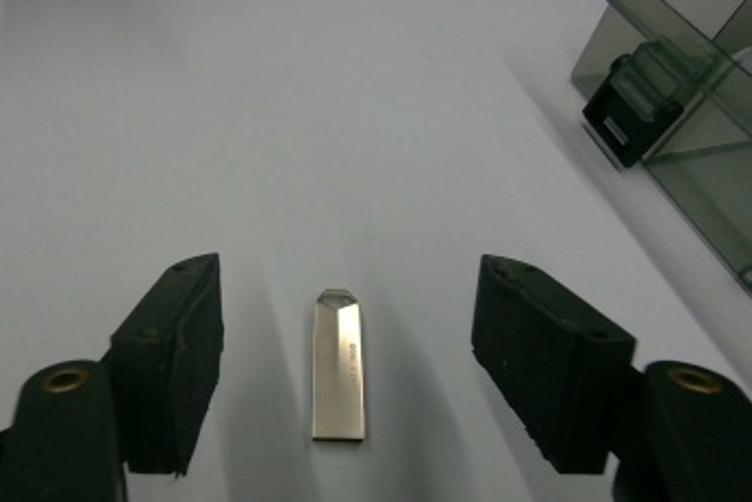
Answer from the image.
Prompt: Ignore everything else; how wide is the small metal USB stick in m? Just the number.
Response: 0.012

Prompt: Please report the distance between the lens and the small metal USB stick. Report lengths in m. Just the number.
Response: 0.118

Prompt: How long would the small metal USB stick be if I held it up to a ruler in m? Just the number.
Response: 0.038

